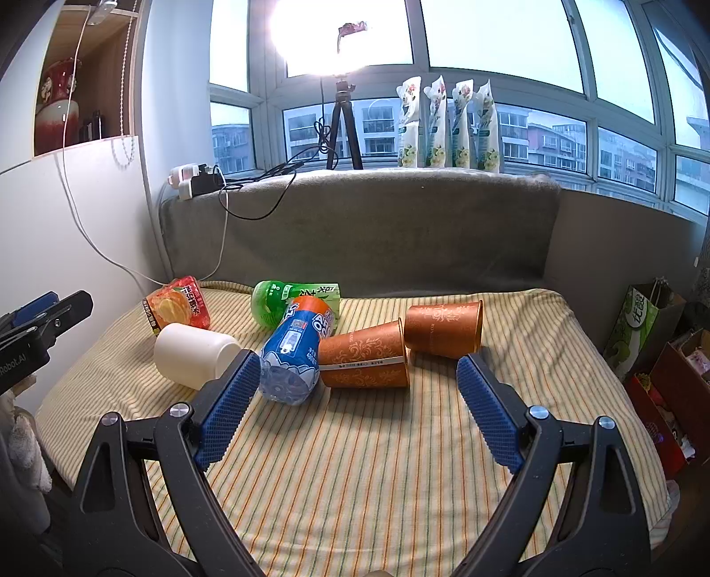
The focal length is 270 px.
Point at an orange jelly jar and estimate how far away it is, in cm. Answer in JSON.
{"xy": [177, 308], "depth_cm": 33.4}
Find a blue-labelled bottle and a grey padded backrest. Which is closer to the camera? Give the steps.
Blue-labelled bottle: pixel (297, 350), depth ≈ 24.9 cm
Grey padded backrest: pixel (355, 221), depth ≈ 45.7 cm
Depths: 24.9 < 45.7
Closer: blue-labelled bottle
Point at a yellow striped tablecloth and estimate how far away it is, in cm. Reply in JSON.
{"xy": [377, 444], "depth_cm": 20.8}
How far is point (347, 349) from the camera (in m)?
0.25
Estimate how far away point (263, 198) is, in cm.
46.3
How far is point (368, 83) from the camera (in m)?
0.97
